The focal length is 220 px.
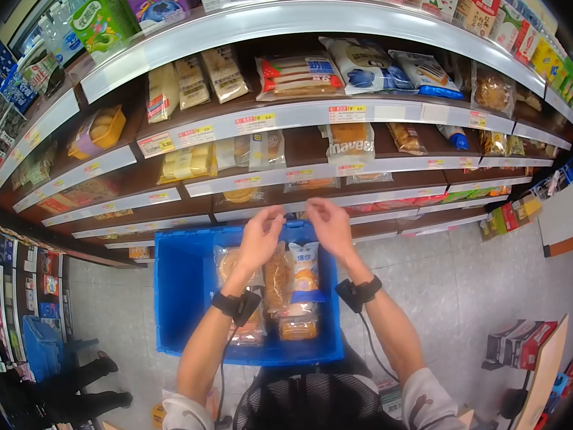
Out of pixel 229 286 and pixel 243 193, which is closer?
pixel 229 286

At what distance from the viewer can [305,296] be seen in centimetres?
67.6

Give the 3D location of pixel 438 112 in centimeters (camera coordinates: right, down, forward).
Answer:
(29.6, -19.9, 32.4)

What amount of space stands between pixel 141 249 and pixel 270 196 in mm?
1060

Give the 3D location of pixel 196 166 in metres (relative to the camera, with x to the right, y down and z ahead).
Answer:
(-0.212, -0.115, 0.486)

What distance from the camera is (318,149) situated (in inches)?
20.17

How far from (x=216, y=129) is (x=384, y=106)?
0.286 metres

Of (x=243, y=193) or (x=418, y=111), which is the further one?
(x=243, y=193)

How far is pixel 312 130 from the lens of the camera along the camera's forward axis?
21.00 inches

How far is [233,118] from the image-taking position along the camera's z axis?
325 millimetres

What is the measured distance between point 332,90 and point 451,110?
259mm

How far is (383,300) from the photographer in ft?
1.132

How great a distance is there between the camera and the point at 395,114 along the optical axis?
33.3 centimetres

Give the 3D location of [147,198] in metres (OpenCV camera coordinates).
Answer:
(-0.386, -0.048, 0.531)

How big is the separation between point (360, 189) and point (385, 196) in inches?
4.23

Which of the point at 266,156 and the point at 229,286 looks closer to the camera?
the point at 229,286

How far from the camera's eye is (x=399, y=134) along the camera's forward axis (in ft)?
1.593

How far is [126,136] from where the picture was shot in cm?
34.3

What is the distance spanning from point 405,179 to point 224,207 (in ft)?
2.155

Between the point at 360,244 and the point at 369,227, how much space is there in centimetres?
12.6

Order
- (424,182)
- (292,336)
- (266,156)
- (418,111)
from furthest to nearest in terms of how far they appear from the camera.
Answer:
1. (424,182)
2. (292,336)
3. (266,156)
4. (418,111)

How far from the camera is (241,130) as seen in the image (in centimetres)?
34.2

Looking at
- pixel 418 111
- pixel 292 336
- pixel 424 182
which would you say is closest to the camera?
pixel 418 111
